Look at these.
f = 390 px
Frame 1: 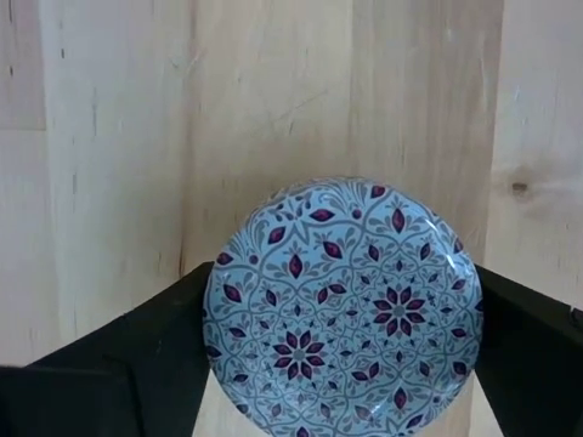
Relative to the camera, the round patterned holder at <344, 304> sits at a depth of 3 inches.
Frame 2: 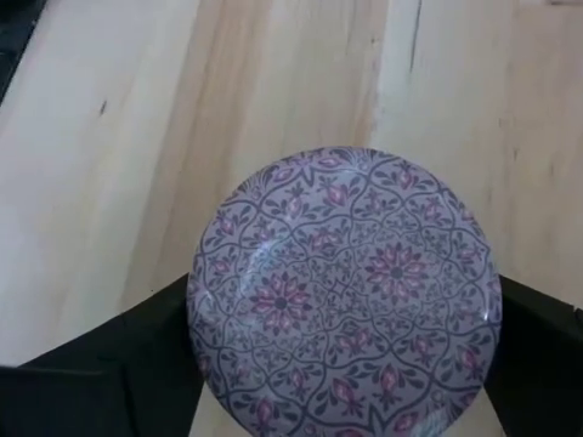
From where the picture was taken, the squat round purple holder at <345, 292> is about 3 inches away.
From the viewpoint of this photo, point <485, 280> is 3 inches away.
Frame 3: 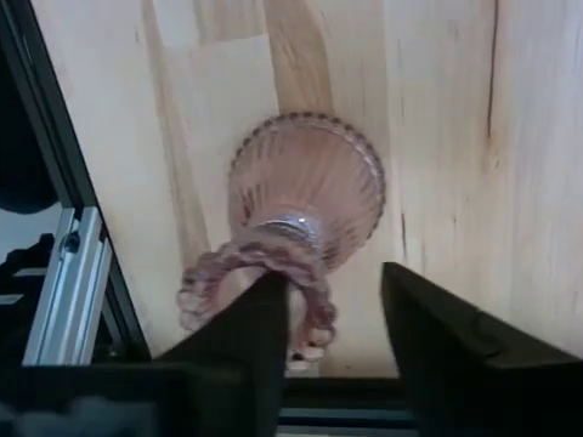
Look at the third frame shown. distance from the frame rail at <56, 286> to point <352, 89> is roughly 6 inches
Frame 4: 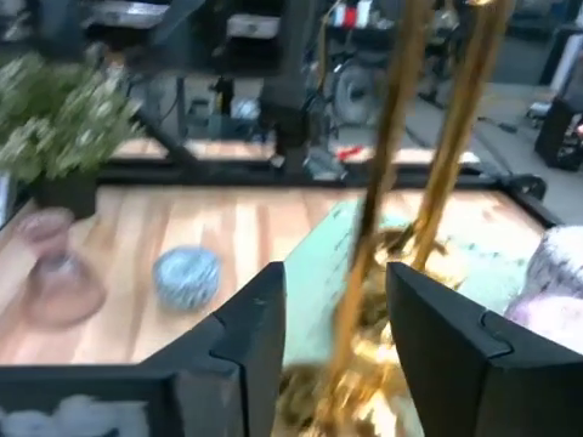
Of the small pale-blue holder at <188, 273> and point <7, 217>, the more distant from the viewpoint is point <7, 217>.
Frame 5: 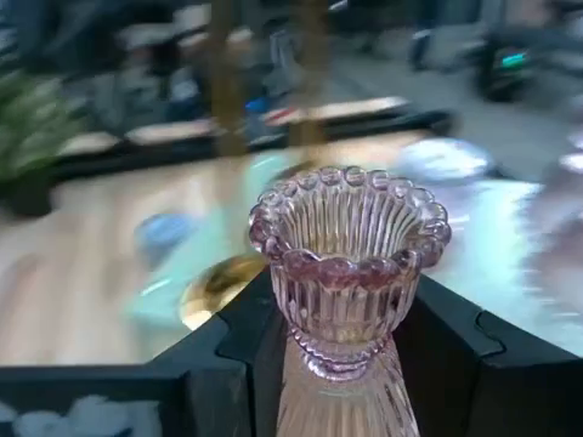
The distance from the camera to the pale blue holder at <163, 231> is 18 inches.
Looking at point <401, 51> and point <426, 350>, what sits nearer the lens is point <426, 350>.
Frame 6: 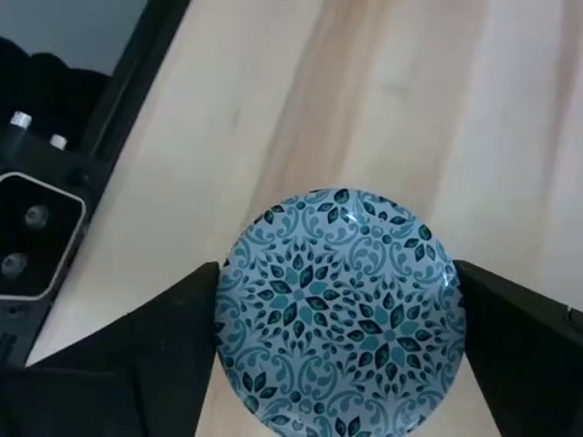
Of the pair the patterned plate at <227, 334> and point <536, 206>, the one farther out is point <536, 206>.
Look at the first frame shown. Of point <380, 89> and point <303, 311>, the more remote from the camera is point <380, 89>.
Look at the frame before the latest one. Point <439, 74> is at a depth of 151 inches.
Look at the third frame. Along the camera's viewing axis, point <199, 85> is 7 inches out.
